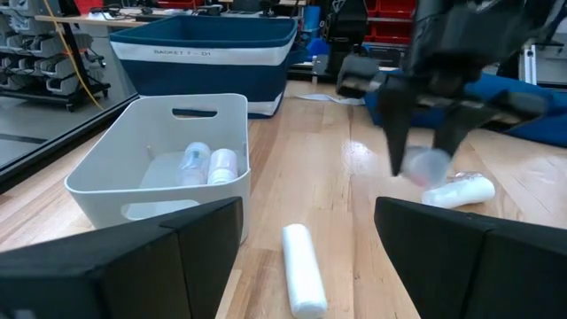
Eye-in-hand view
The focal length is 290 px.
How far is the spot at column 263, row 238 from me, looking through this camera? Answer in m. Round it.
~0.27 metres

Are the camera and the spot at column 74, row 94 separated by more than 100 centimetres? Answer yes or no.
yes

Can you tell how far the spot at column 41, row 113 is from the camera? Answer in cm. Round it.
~251 centimetres

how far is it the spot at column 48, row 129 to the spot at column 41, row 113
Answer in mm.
~410 millimetres

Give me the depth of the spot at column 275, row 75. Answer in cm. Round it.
~45 centimetres

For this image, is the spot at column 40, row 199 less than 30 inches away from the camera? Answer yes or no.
yes

